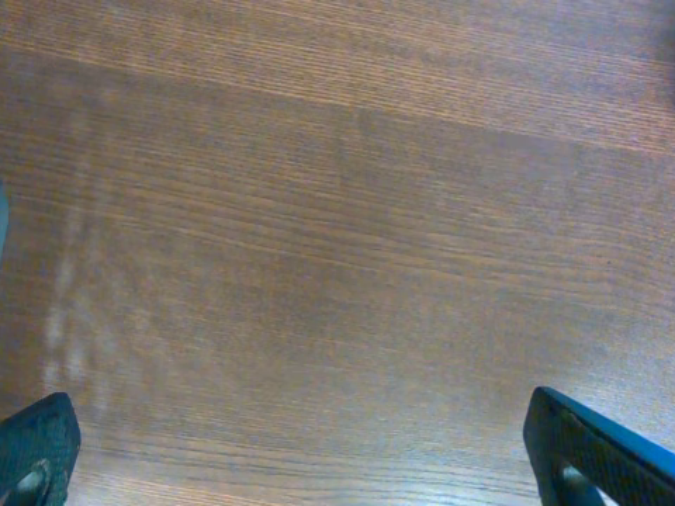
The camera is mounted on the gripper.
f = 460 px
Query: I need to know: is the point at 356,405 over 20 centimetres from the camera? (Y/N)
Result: Y.
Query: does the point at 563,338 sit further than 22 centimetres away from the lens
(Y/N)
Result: Y.
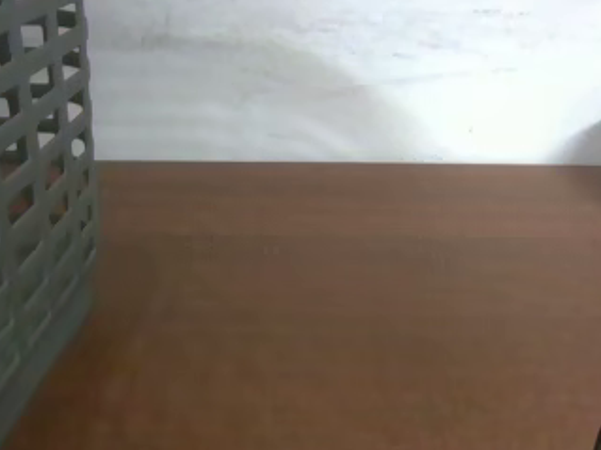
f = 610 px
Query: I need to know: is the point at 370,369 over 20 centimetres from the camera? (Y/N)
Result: Y.
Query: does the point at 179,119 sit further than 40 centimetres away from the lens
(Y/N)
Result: Y.
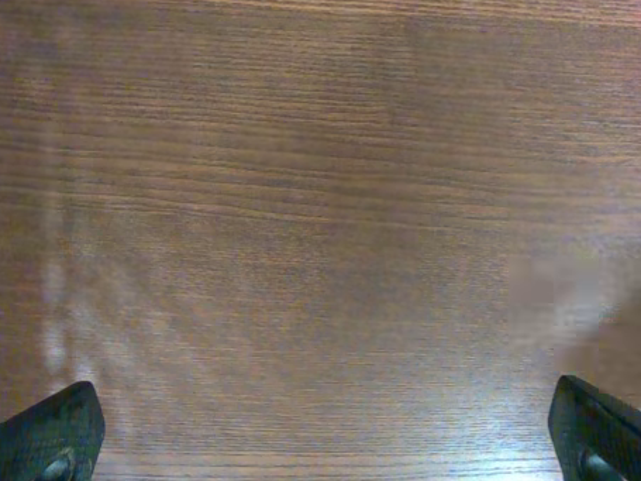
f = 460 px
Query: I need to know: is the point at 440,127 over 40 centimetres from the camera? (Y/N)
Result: N.
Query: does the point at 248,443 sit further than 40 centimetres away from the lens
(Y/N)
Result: N.
